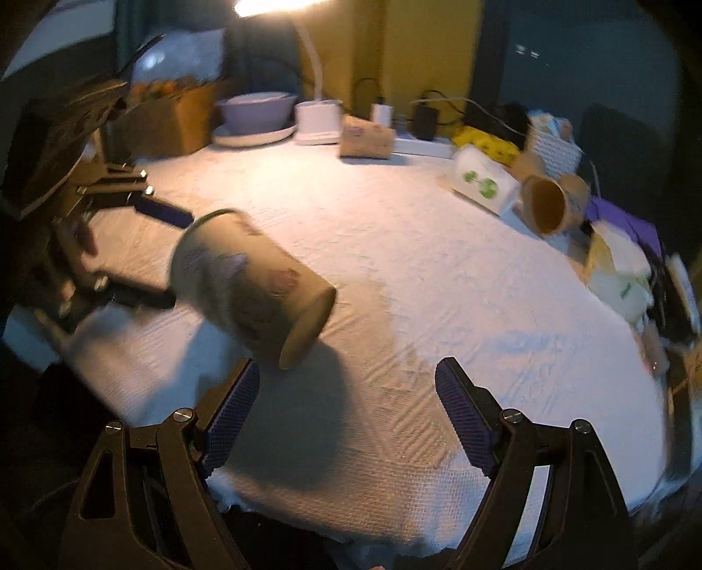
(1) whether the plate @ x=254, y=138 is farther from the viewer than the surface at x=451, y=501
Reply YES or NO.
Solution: YES
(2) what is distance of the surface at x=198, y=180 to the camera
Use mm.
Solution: ~332 mm
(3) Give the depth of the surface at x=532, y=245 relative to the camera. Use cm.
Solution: ~25.8 cm
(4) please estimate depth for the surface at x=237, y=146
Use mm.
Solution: ~426 mm
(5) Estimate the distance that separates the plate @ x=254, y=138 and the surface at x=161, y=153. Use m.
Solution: ~0.211 m
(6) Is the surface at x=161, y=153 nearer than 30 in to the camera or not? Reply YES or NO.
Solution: YES
